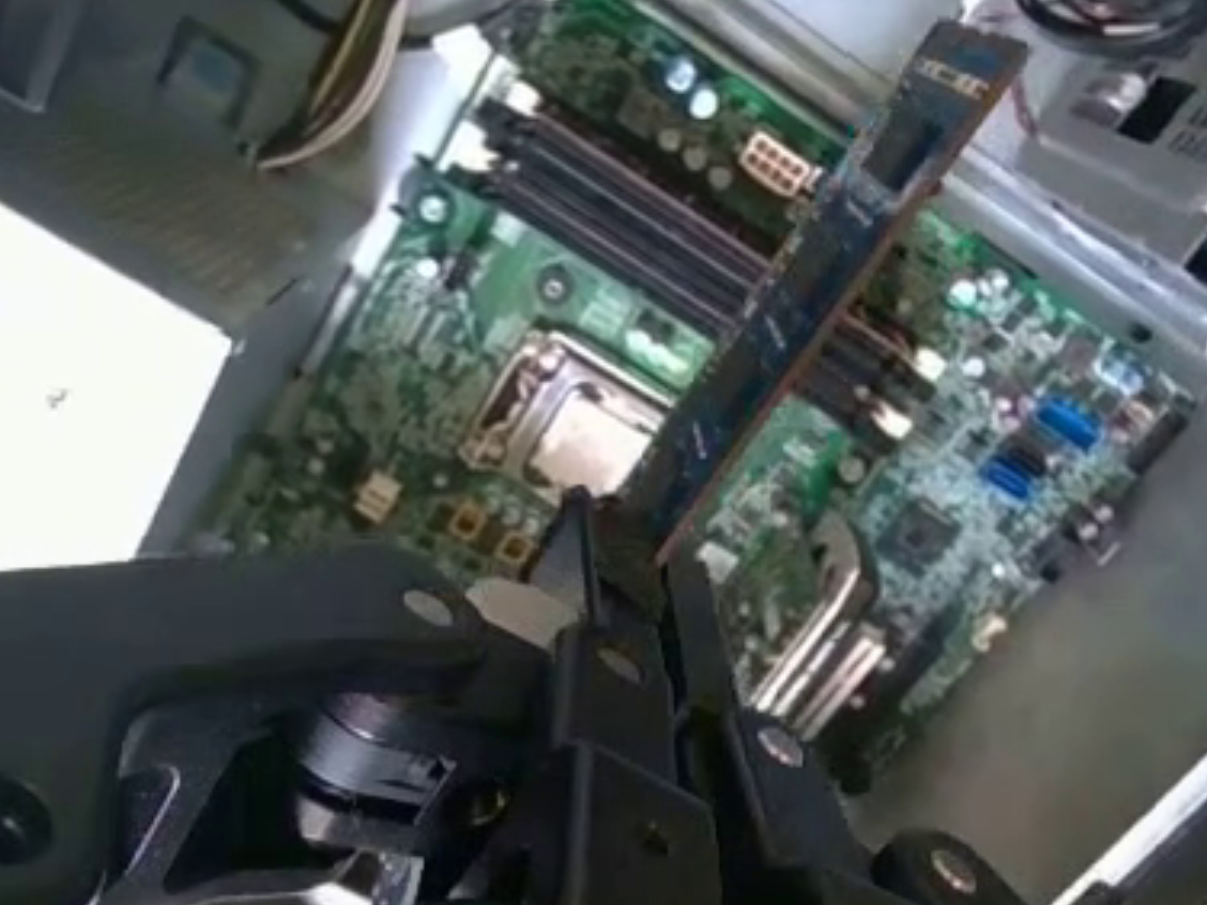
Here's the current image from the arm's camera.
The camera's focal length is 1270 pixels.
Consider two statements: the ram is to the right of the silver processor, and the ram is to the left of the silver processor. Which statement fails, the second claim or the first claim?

the second claim

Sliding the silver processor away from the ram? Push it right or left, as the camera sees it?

left

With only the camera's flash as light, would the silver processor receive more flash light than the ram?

no

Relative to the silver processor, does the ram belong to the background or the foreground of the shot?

the foreground

